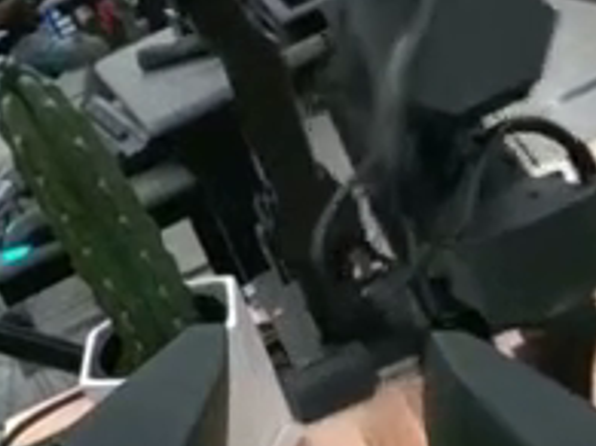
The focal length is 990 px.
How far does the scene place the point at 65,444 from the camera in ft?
0.250

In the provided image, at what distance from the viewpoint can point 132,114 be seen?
144.6 cm

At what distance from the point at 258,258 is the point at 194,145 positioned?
7.22 inches

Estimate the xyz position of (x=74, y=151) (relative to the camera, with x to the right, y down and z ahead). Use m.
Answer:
(-0.166, -0.054, 0.727)

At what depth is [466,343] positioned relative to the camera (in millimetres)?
97

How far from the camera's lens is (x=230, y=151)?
4.474ft

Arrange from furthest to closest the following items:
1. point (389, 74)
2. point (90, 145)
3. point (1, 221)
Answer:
1. point (1, 221)
2. point (90, 145)
3. point (389, 74)

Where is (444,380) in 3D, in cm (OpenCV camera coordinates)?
(1.4, 1.5, 9.9)

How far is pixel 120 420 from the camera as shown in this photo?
80 mm

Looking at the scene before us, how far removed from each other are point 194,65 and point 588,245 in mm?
1256

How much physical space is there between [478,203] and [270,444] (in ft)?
1.509

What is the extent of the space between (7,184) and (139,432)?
149.9 cm

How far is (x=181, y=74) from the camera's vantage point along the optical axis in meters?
1.512

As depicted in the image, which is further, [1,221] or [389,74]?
[1,221]

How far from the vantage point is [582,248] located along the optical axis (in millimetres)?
341

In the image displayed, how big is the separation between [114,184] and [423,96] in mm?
423

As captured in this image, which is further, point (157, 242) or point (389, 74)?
point (157, 242)

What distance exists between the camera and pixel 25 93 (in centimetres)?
67.2

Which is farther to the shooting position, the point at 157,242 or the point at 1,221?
the point at 1,221

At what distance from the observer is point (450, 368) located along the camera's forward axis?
0.322ft

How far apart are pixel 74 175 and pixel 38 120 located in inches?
1.89

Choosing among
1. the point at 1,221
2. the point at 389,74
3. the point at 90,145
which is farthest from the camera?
the point at 1,221

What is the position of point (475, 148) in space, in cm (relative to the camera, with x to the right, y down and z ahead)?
(6.4, -2.8, 36.9)
